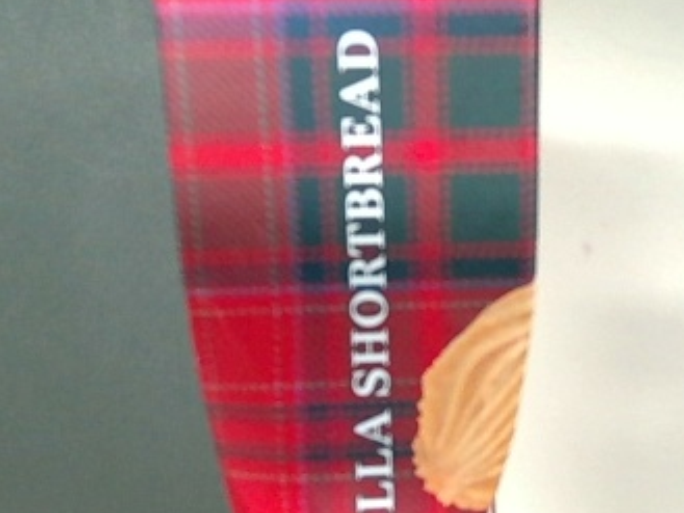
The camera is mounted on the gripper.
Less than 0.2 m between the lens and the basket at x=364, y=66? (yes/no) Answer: not visible
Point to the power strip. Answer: not in the image
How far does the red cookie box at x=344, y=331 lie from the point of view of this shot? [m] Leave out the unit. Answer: 0.087
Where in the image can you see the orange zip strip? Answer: no orange zip strip in this image
